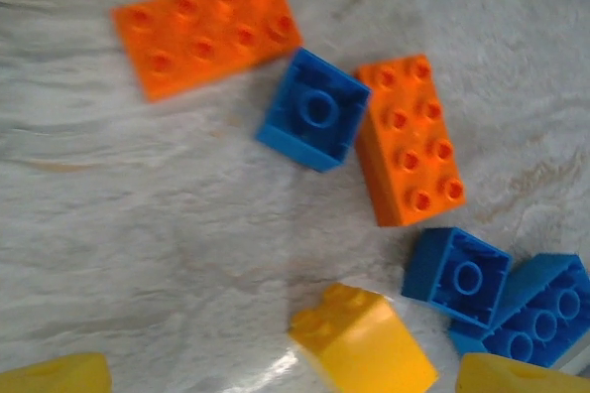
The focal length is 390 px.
**Which way, right or left in the camera's view, would the orange lego located at [404, 146] move if kicked on the side turned away from the blue lego located at [315, 113]? Answer in JSON.**
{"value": "left"}

**Moving sideways, through which edge could the orange lego located at [404, 146] leave the frame after the shorter trip: left or right? Answer in JSON.**
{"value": "right"}

